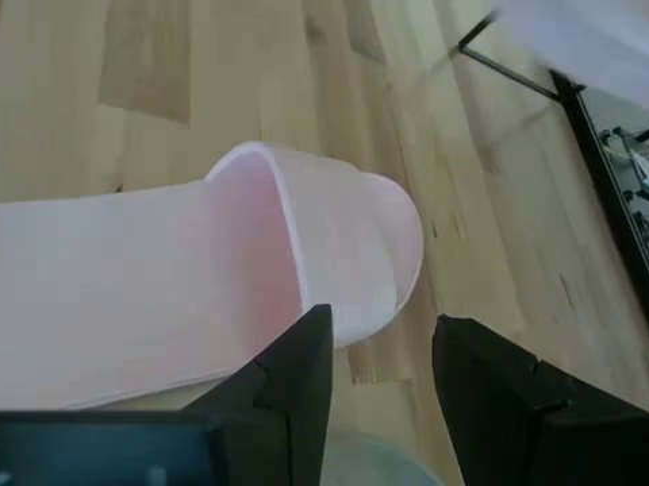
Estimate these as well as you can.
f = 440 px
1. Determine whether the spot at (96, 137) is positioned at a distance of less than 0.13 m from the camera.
nope
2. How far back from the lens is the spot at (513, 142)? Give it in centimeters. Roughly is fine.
Close to 45 cm.
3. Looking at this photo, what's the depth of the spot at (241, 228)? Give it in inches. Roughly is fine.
The depth is 8 in.
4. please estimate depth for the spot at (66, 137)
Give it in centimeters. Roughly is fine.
21 cm or so.
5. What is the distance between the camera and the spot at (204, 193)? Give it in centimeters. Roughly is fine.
The camera is 20 cm from the spot at (204, 193).
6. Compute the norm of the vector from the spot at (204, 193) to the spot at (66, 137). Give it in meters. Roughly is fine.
Best guess: 0.07 m.
